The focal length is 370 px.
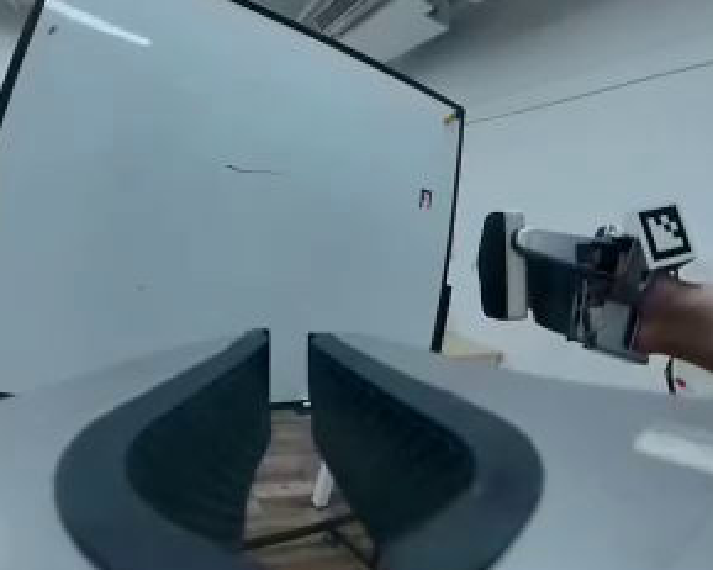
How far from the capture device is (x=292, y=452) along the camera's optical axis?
2.085 meters

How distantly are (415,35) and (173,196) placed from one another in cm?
268.3

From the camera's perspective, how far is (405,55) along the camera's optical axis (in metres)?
2.920

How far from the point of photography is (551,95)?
1953 millimetres

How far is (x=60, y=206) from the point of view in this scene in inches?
20.16

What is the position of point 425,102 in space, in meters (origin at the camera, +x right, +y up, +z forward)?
(0.228, 0.532, 1.040)

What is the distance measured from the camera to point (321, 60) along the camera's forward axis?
779 mm

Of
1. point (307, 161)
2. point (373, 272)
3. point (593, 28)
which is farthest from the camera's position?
point (593, 28)

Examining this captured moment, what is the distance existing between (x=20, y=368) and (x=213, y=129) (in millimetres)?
594

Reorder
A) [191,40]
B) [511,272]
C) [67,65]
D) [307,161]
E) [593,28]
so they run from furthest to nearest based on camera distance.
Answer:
1. [593,28]
2. [307,161]
3. [191,40]
4. [67,65]
5. [511,272]

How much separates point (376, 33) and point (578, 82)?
154.9 centimetres

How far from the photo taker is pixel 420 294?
45.66 inches

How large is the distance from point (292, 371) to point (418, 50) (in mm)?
2967

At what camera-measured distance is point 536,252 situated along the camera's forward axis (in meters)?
0.381

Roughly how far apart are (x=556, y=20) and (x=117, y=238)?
2.607 meters

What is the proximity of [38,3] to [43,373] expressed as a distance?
27.23 inches

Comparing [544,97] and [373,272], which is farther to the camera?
[544,97]

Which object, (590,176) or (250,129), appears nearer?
(250,129)

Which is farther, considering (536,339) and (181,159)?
(536,339)

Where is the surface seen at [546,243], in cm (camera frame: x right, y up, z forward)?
(19.3, 3.3, 37.6)

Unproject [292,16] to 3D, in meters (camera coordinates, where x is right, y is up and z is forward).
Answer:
(-0.559, 2.648, 3.012)

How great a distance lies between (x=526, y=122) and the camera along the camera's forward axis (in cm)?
209.1

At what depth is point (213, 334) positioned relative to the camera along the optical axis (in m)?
0.762
